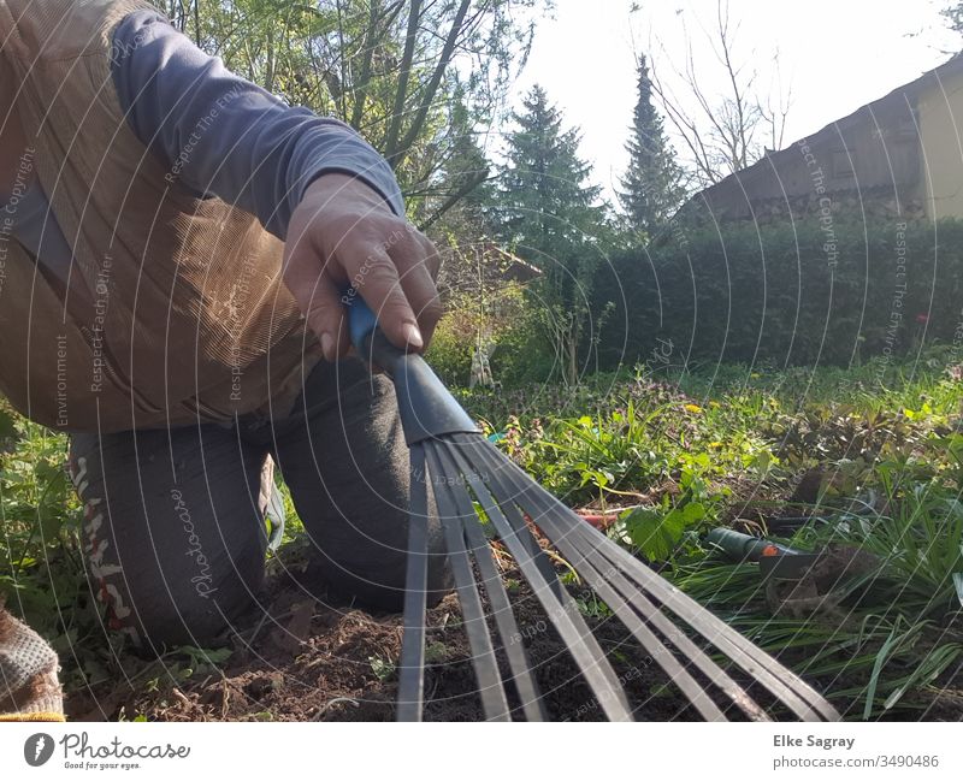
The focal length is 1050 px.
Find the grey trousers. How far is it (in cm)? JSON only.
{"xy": [216, 510], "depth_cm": 119.3}
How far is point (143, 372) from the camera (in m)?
1.074
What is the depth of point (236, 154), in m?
0.917
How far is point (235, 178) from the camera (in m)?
0.930
